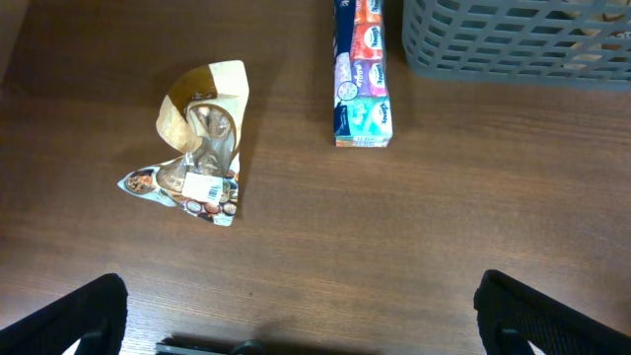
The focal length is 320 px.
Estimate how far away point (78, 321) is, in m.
0.07
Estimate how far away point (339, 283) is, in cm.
41.3
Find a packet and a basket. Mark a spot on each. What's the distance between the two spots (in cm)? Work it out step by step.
Packet: at (191, 182), depth ~ 40.5 cm
Basket: at (509, 40), depth ~ 34.6 cm
Gap across the image ~ 40.0 cm
Depth gap = 40.5 - 34.6 = 5.9 cm
Straight-line distance = sqrt(gap across the image**2 + depth gap**2) = sqrt(40.0**2 + 5.9**2) = 40.4 cm
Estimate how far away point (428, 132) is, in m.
0.45
